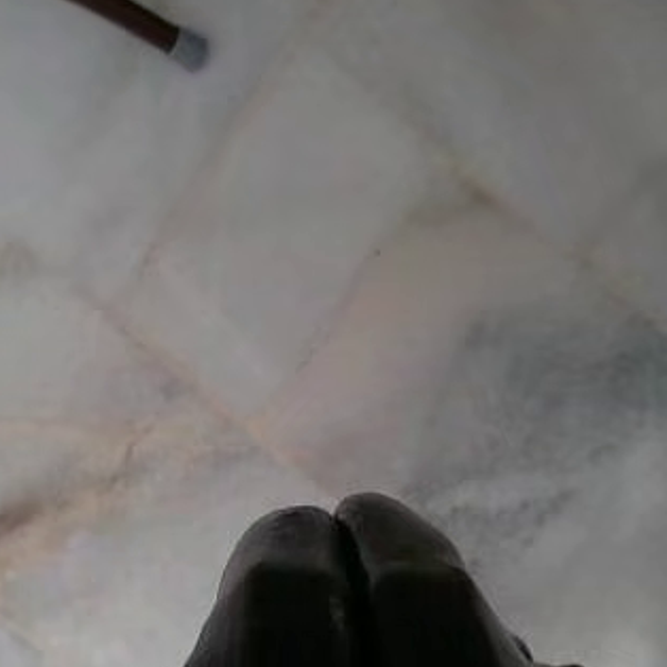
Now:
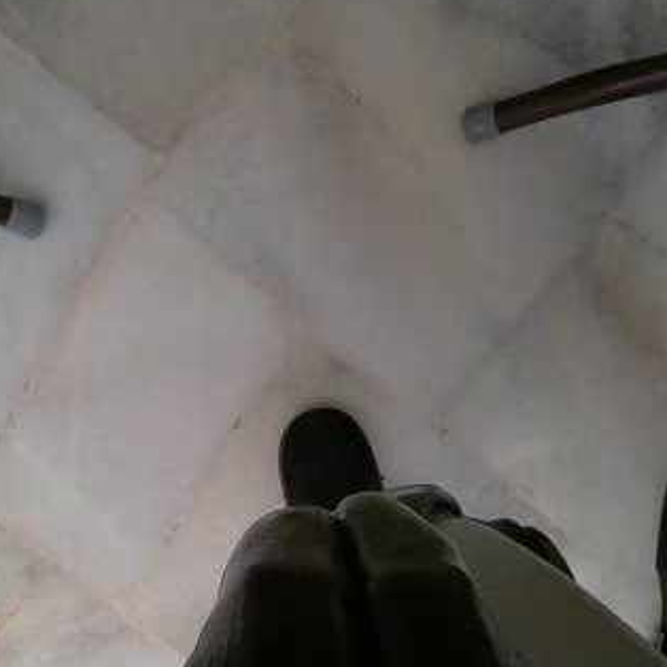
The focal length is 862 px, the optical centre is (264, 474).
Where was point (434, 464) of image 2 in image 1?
[574, 297]
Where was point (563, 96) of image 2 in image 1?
out of view
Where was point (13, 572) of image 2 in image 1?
[151, 389]
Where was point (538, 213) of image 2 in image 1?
out of view
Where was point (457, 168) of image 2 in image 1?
[607, 6]
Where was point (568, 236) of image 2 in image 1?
out of view
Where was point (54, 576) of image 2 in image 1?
[189, 394]
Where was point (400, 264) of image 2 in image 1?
[546, 98]
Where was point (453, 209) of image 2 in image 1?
[601, 45]
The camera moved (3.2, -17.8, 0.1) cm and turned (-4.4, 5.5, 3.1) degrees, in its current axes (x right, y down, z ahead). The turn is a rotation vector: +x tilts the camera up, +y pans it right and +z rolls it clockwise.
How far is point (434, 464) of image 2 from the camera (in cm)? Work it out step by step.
In image 1: (574, 297)
Lens distortion: small
Corrected for the turn = (574, 297) rotated by (4.4, -5.5, -3.1) degrees = (477, 219)
Disparity in y = 219 - 464 = -245 px
Pixels from centre = 219 - 474 = -255 px
Depth = (focal length * move down - pixels from centre * move ahead) / disparity = (862 * (-17.8) - (-255) * 0.1) / (-245) = (-15343.6 - (-25.5)) / (-245) = -15318.1 / (-245) = 62.5 cm
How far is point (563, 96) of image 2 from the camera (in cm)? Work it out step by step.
In image 1: out of view, so can't triangulate
Estimated depth ≈ 54.2 cm
